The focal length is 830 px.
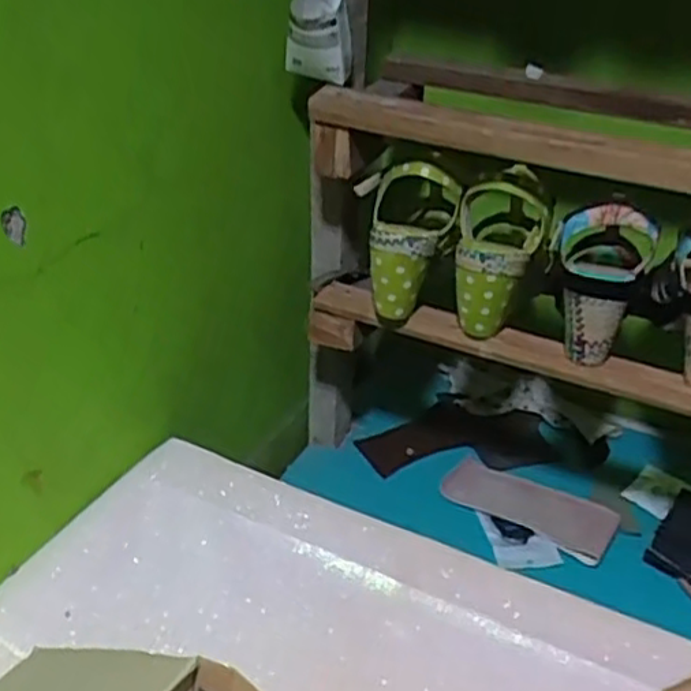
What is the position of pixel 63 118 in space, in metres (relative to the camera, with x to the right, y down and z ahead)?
(-0.180, -0.146, 0.535)

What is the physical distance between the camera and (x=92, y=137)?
558 millimetres

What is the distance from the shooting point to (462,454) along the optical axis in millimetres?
976

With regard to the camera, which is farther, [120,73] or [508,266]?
[508,266]

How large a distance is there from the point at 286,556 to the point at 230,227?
356 mm

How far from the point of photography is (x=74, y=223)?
58.0 centimetres

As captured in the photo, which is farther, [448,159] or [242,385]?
[242,385]

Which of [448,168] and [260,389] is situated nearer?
[448,168]

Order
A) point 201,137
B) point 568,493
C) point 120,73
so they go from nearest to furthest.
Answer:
point 120,73 < point 201,137 < point 568,493

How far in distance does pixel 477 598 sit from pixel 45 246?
1.332 feet

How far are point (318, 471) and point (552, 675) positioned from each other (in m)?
0.421

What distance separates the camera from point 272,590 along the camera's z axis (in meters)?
0.634

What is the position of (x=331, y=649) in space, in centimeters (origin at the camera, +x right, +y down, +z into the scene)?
(-1.0, 21.9, 59.7)

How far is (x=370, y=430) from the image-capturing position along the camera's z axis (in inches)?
39.92

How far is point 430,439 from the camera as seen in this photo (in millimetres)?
1016

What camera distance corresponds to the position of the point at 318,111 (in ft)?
2.290

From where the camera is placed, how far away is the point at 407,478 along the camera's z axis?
3.101 feet

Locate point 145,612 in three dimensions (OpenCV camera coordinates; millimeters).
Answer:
(-148, 198, 618)

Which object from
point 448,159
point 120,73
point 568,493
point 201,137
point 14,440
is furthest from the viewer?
point 568,493

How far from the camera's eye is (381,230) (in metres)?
0.716

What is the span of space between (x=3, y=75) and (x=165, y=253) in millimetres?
220

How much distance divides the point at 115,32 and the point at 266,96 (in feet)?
0.809

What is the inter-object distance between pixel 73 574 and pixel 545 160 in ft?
1.573
